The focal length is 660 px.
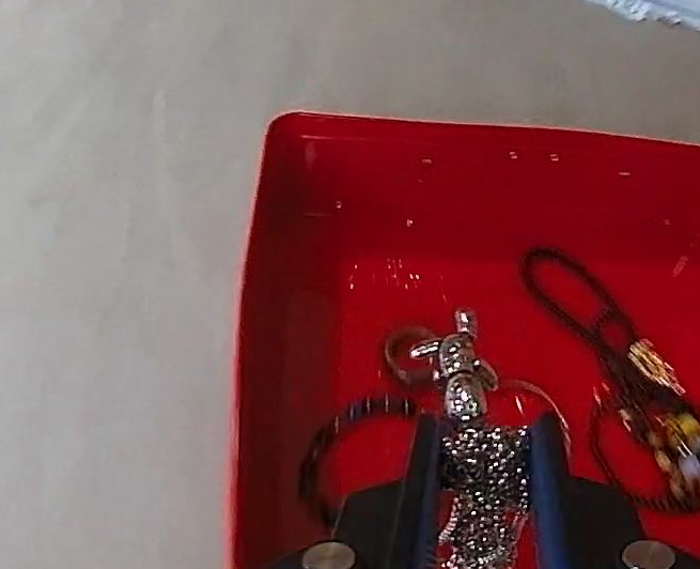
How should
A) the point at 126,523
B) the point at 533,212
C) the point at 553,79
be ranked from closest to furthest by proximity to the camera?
1. the point at 126,523
2. the point at 533,212
3. the point at 553,79

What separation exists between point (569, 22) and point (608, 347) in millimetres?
297

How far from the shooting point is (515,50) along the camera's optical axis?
0.432m

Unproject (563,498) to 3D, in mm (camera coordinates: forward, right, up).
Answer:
(89, 31, -32)

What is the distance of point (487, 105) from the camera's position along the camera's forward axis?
1.295 ft

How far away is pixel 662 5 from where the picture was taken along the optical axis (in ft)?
1.582

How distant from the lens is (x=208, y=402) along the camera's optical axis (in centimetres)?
27.3

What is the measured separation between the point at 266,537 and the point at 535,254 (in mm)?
195

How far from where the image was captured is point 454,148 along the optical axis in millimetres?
295

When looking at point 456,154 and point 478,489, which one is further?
point 456,154

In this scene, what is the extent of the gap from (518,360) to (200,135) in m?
0.215

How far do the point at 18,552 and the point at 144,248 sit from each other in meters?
0.157

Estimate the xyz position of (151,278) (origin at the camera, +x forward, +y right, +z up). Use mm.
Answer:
(306, -97, 2)

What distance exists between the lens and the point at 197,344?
11.33 inches

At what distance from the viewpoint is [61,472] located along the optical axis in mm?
251

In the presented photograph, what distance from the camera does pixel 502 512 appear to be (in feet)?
0.385

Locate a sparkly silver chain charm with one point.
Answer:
(481, 478)

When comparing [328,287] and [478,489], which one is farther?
[328,287]
